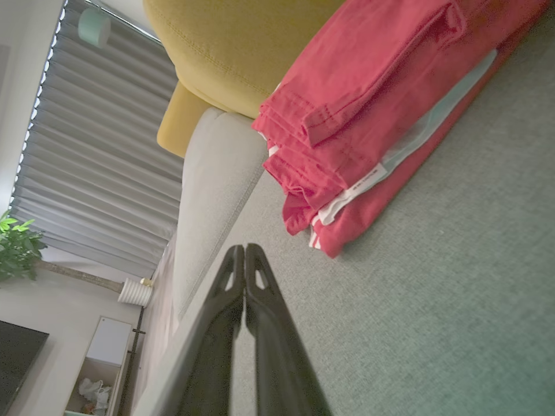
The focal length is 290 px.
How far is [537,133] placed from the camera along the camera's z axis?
5.55 inches

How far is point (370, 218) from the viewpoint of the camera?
19.0 cm

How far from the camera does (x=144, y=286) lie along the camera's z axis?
3.433 metres

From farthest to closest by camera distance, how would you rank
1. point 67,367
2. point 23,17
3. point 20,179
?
point 20,179
point 23,17
point 67,367

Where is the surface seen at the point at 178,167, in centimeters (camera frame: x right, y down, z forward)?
(-132.6, -54.4, 375.4)

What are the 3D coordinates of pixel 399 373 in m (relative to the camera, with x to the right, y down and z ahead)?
(0.061, 0.083, 0.143)

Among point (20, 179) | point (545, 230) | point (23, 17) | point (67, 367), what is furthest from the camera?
point (20, 179)

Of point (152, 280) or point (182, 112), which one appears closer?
point (182, 112)

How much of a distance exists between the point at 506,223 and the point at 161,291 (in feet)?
10.622

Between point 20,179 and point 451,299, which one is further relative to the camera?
point 20,179

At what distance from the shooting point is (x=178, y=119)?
2.731 meters

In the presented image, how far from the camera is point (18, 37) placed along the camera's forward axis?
273.1 centimetres

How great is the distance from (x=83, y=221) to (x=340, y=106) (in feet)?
14.484

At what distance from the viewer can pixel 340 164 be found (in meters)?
0.176

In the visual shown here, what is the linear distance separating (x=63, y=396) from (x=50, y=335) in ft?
2.211

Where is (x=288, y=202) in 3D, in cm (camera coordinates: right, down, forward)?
(0.8, -0.4, 23.0)

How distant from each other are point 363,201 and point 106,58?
3.985m

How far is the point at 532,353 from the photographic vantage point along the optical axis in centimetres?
11.0

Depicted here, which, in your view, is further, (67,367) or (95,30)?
(95,30)

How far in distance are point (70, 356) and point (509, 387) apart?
11.039 ft

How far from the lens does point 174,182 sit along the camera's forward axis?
382.0 cm

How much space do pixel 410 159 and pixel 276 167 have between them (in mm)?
128

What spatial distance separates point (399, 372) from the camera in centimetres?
14.3
